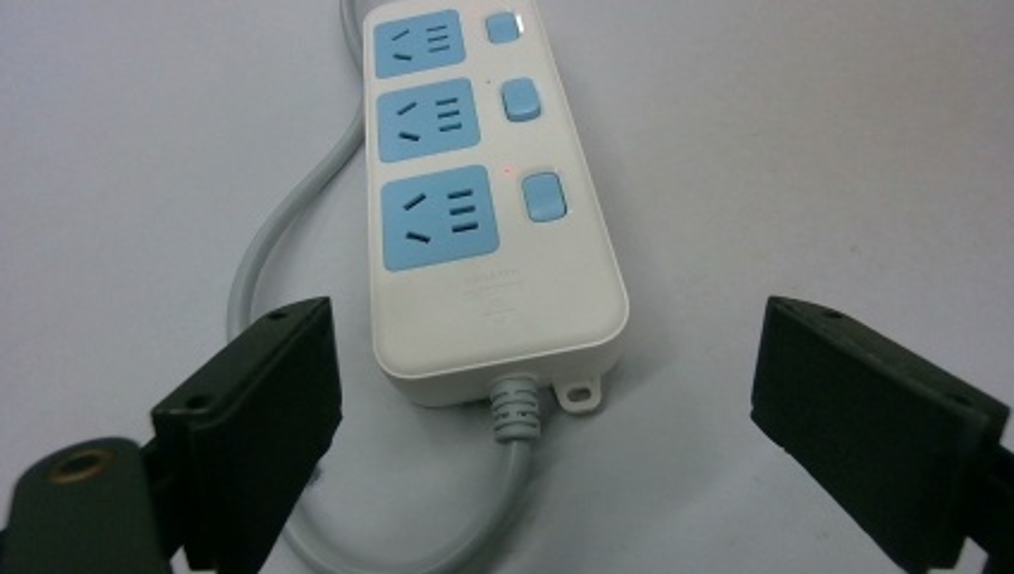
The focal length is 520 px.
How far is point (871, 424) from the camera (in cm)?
7.1
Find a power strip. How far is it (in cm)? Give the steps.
Location: (498, 292)
Edges: (370, 209), (597, 203)
Size in pixels = sqrt((597 - 370)^2 + (209 - 203)^2) = 227 px
Real size: about 7.0 cm
Depth = focal length * real size / size in pixels = 520 * 7.0 / 227 = 16.0 cm
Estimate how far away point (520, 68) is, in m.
0.188
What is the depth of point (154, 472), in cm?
6.3
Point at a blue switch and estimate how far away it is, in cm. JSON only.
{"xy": [539, 185], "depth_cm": 16.1}
